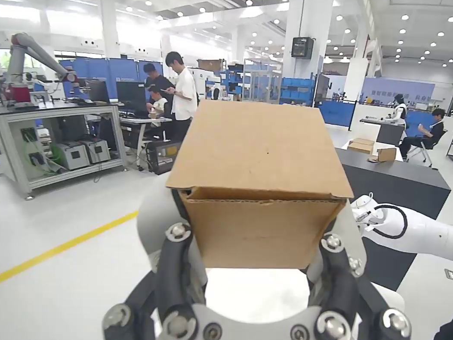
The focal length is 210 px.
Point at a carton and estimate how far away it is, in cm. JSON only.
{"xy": [259, 178], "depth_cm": 9.0}
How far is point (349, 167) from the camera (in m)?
1.127
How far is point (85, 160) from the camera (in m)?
2.454
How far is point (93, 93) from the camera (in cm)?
286.5
